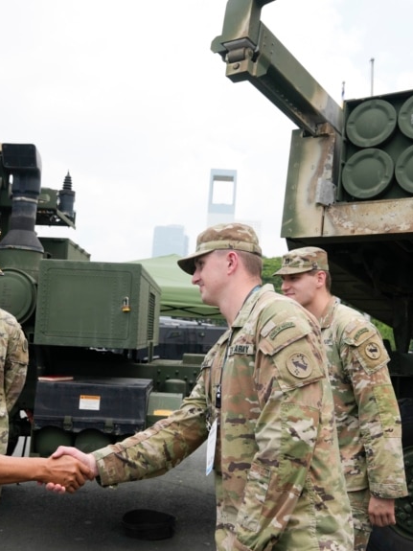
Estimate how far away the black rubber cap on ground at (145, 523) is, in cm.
468.8
